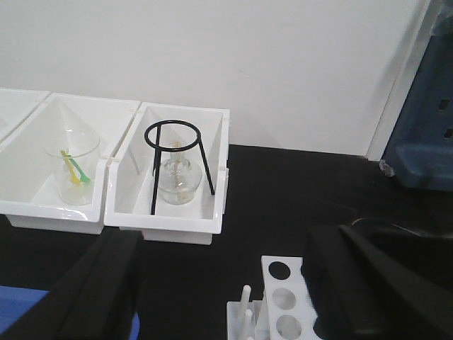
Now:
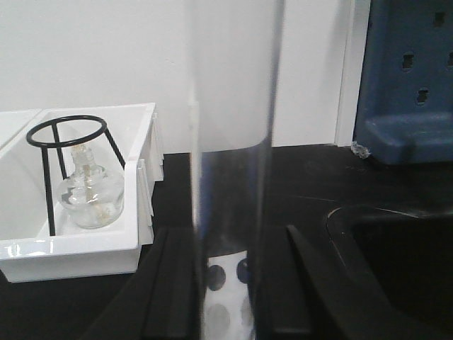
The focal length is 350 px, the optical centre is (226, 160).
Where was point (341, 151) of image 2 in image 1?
[370, 166]
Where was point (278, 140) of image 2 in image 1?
[319, 146]
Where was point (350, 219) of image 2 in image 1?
[368, 229]
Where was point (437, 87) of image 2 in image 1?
out of view
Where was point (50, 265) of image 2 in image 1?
[152, 231]
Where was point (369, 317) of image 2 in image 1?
on the gripper
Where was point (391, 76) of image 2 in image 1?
[426, 114]
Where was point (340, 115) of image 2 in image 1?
[376, 135]
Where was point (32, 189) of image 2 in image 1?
[137, 170]
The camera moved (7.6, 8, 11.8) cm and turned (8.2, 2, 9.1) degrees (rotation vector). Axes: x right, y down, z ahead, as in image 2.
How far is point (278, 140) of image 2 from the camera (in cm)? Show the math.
In image 1: (319, 146)
Lens distortion: small
Without the rotation = (319, 146) rotated by (-8.2, -2, -9.1) degrees = (307, 182)
Shift in y = 182 - 140 = 42 px
Pixels from centre = 182 - 160 = 22 px
Depth = (focal length × move down - pixels from centre × move ahead) / shift = (350 × 8 - 22 × 11.8) / 42 = (2800 - 259.6) / 42 = 2540.4 / 42 = 60.5 cm
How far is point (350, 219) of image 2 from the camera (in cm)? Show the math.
In image 1: (368, 229)
Lens distortion: small
Without the rotation = (368, 229) rotated by (-8.2, -2, -9.1) degrees = (372, 258)
Shift in y = 258 - 219 = 39 px
Pixels from centre = 258 - 160 = 98 px
Depth = (focal length × move down - pixels from centre × move ahead) / shift = (350 × 8 - 98 × 11.8) / 39 = (2800 - 1156.4) / 39 = 1643.6 / 39 = 42.1 cm
